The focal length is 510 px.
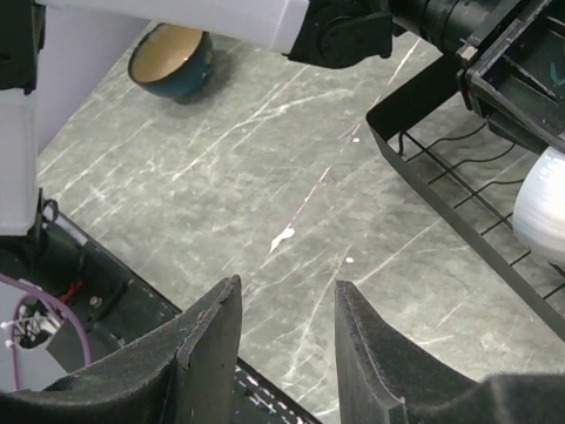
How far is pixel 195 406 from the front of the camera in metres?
0.09

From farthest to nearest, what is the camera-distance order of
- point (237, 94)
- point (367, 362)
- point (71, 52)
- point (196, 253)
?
point (71, 52), point (237, 94), point (196, 253), point (367, 362)

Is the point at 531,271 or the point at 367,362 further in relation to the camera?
the point at 531,271

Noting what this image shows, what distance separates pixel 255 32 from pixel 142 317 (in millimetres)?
342

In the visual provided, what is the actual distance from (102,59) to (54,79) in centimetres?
8.7

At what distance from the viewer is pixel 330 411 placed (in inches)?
16.56

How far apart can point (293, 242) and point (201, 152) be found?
0.681ft

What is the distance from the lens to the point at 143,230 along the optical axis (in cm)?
63.7

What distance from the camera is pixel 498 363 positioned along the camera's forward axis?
14.95 inches

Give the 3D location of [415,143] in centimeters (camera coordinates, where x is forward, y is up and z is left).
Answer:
(48.8, 6.6, -12.8)

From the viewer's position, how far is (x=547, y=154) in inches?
12.43

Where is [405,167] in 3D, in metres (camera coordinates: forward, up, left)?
(0.439, 0.039, -0.108)

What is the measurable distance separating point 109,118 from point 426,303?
1.899ft

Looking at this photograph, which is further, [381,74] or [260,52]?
[260,52]

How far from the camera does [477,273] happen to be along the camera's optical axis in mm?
422

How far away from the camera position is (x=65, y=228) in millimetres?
712

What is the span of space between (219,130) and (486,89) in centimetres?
40.5

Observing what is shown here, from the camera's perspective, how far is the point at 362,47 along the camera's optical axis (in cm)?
38.8

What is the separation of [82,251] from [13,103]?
0.27 metres

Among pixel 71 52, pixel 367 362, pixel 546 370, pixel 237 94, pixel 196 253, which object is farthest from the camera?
pixel 71 52

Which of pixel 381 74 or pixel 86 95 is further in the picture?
pixel 86 95

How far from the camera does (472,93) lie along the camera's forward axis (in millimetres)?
340

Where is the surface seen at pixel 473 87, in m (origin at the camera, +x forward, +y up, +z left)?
(0.329, 0.081, -0.126)
